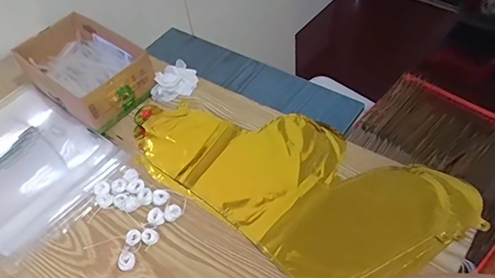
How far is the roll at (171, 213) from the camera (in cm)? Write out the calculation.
Edge pixels: (163, 213), (182, 213)
Real span ≈ 2.4 cm
Span in pixels = 182 − 163 = 19 px
Focal length ≈ 410 px
Depth = focal length × real span / span in pixels = 410 × 2.4 / 19 = 51.8 cm
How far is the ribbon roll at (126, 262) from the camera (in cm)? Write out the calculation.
Edge pixels: (126, 251), (126, 271)
Real span ≈ 2.4 cm
Span in pixels = 271 − 251 = 20 px
Depth = focal length × real span / span in pixels = 410 × 2.4 / 20 = 49.2 cm
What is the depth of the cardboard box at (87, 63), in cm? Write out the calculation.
Edge pixels: (39, 32), (138, 105)
Real span ≈ 18.8 cm
Span in pixels = √((138 − 39)² + (105 − 32)²) = 123 px
Depth = focal length × real span / span in pixels = 410 × 18.8 / 123 = 62.7 cm
